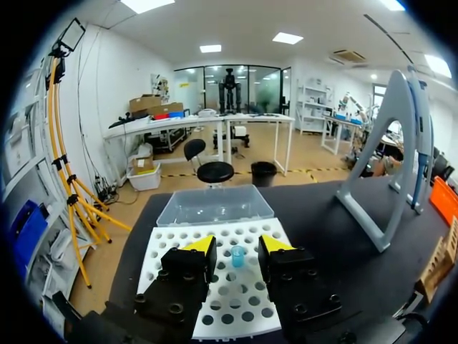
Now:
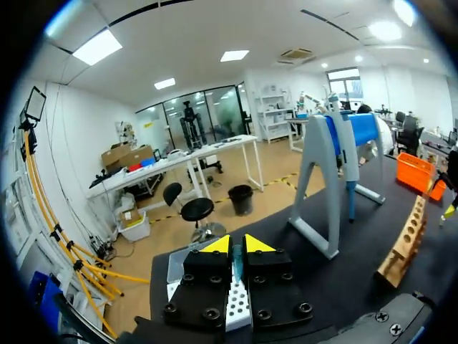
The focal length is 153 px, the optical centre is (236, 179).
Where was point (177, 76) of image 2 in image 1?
[225, 42]
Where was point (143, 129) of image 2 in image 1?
[178, 88]
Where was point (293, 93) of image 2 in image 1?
[336, 93]
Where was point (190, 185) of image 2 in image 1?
[213, 151]
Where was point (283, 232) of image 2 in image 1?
[328, 204]
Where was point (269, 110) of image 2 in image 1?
[309, 101]
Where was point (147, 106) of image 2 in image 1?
[187, 67]
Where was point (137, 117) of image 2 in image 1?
[174, 75]
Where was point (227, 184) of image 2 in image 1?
[251, 158]
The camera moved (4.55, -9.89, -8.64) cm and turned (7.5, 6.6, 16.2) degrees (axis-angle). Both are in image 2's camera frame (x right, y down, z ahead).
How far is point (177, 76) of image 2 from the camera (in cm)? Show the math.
In image 1: (225, 42)
Lens distortion: too large to triangulate
Depth ≈ 331.6 cm
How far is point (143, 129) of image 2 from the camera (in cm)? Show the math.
In image 1: (178, 88)
Lens distortion: too large to triangulate
Depth ≈ 473.1 cm
